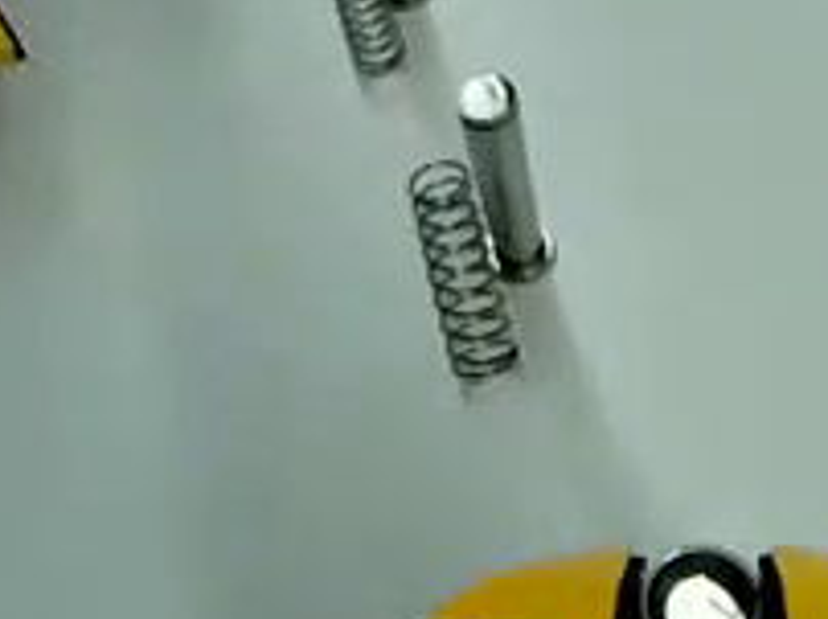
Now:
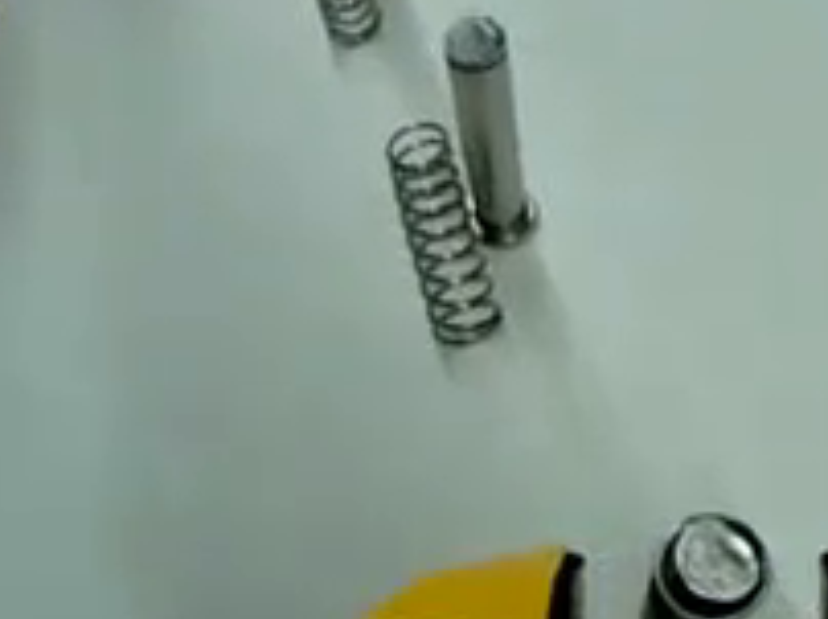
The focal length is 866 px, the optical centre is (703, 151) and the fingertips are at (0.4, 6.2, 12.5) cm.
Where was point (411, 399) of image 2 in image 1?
[433, 430]
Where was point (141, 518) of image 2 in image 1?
[186, 539]
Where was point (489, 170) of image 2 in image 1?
[506, 211]
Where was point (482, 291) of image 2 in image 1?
[498, 327]
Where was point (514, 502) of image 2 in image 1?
[533, 529]
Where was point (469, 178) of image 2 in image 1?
[487, 216]
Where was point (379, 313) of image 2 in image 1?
[401, 345]
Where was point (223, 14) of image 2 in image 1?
[252, 38]
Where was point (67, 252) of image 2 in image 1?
[106, 279]
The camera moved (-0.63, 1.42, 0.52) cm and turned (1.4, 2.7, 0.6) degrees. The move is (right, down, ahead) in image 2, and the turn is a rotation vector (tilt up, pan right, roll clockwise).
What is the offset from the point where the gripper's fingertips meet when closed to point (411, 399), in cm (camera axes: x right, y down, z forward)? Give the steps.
In image 1: (433, 430)
Lens distortion: too large to triangulate
Depth by eye ≈ 16.4 cm
Right of the camera ≈ -5.9 cm
Down from the camera ≈ 5.0 cm
Offset = (right, down, depth) − fingertips = (-5.9, 5.0, 16.4) − (0.4, 6.2, 12.5) = (-6.3, -1.2, 3.9) cm
Between the fingers? no
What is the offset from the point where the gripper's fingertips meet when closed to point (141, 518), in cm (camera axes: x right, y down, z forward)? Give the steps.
In image 1: (186, 539)
Lens distortion: too large to triangulate
Depth by eye ≈ 13.8 cm
Right of the camera ≈ -11.5 cm
Down from the camera ≈ 7.5 cm
Offset = (right, down, depth) − fingertips = (-11.5, 7.5, 13.8) − (0.4, 6.2, 12.5) = (-11.9, 1.3, 1.3) cm
Between the fingers? no
